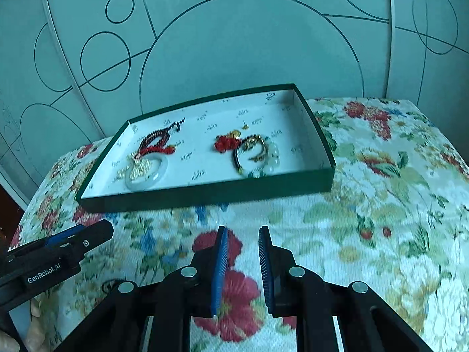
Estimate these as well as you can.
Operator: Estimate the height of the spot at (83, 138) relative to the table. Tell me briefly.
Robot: Relative to the table, the height of the spot at (83, 138) is 0.0 cm.
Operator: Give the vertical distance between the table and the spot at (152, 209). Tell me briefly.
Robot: The spot at (152, 209) is 0.0 cm above the table.
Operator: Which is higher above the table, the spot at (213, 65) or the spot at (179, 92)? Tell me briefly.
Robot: The one that's higher is the spot at (213, 65).
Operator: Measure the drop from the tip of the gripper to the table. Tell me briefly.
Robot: The fingertips are 4.8 cm off the table.
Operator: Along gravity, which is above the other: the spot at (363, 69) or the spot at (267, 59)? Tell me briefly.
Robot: The one that's higher is the spot at (267, 59).
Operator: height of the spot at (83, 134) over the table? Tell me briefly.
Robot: Relative to the table, the height of the spot at (83, 134) is 1.6 cm.
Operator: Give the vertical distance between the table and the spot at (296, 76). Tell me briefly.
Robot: The spot at (296, 76) is 3.3 cm above the table.
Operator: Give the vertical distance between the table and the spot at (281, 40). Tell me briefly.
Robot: The spot at (281, 40) is 10.8 cm above the table.
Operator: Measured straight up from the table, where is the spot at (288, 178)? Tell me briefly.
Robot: Measured up from the table, the spot at (288, 178) is at 3.1 cm.
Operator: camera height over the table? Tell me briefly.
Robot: The camera is 16.5 cm above the table.
